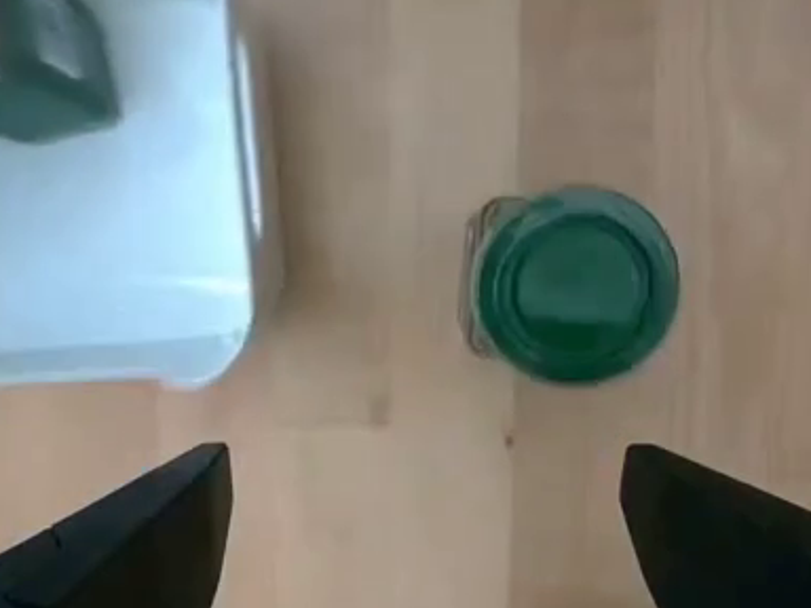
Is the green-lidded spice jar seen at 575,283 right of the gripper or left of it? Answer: Right.
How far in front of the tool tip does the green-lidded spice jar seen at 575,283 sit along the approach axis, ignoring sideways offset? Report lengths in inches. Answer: 2 in forward.
